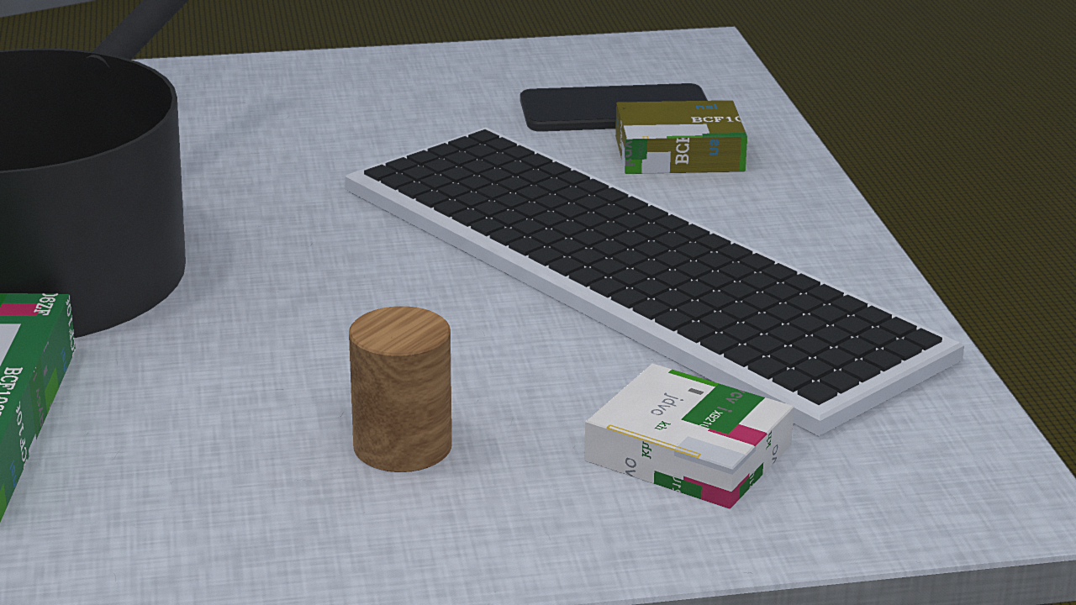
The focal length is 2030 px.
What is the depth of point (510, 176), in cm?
140.3
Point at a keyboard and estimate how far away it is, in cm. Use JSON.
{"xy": [660, 277], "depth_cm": 126.8}
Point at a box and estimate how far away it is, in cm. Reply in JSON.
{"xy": [680, 137], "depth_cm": 143.6}
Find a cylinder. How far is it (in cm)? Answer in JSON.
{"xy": [401, 388], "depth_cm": 107.3}
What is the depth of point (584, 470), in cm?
110.3
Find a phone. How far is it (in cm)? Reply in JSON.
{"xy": [594, 104], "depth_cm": 153.9}
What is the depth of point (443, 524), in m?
1.06
